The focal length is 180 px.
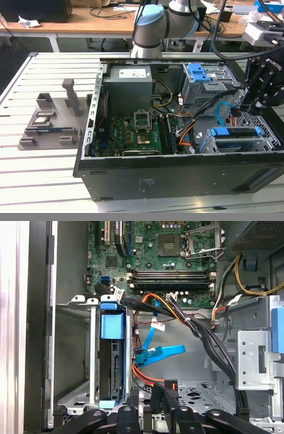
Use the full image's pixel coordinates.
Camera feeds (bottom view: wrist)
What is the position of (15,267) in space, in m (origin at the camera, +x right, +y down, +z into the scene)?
(-0.265, -0.131, 0.367)

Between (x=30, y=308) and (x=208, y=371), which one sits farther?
(x=208, y=371)

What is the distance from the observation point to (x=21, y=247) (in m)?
0.369

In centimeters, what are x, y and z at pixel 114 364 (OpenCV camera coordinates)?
(-3.0, 3.9, 19.5)

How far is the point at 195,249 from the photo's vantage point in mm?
331

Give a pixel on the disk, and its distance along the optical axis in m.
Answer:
[111, 367], 0.195 m

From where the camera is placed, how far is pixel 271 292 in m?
0.273

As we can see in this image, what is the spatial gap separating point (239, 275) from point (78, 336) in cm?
32.3

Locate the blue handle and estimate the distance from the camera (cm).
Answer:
(112, 325), 19.1 cm

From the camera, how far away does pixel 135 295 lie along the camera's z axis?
0.334 metres

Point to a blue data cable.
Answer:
(160, 351)

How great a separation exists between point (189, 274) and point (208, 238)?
0.083 metres

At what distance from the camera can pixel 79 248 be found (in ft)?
0.987

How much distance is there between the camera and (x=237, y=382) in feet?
0.592

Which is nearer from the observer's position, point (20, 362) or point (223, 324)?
point (223, 324)

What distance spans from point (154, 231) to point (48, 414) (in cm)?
34.0

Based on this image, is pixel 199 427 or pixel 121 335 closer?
pixel 199 427

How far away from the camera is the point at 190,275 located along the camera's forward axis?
32.1 cm

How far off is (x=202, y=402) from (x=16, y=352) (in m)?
0.367

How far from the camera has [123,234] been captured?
10.57 inches

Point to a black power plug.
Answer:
(158, 397)
